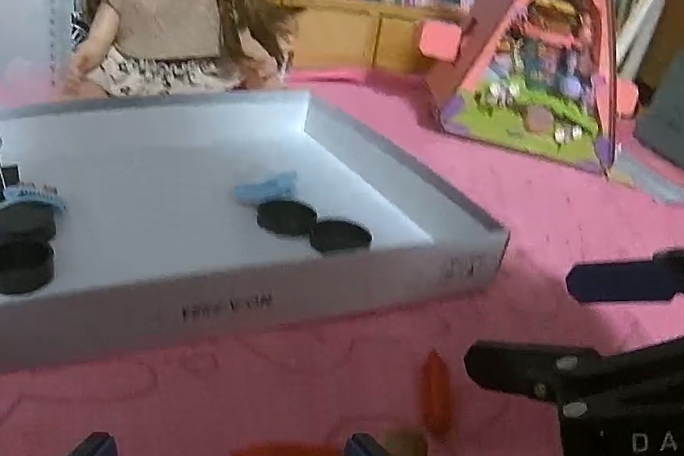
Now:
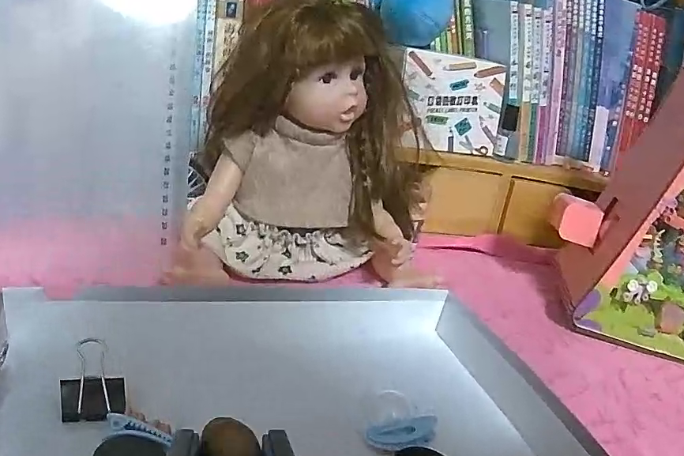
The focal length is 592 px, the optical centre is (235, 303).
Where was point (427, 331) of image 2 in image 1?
[296, 130]
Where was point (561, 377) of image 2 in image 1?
[428, 163]
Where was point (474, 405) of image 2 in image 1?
[339, 177]
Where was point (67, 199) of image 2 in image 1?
out of view
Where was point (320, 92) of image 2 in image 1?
out of view
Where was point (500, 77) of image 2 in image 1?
out of view
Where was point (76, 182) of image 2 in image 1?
out of view
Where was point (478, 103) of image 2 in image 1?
out of view
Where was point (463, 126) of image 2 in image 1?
out of view
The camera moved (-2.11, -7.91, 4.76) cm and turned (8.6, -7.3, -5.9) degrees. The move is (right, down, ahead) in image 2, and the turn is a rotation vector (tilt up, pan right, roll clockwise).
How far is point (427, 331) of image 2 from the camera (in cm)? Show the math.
Match in image 1: (296, 130)
Lens distortion: too large to triangulate
Depth ≈ 40.4 cm
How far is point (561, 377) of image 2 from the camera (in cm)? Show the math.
Match in image 1: (428, 163)
Lens distortion: too large to triangulate
Depth ≈ 37.7 cm
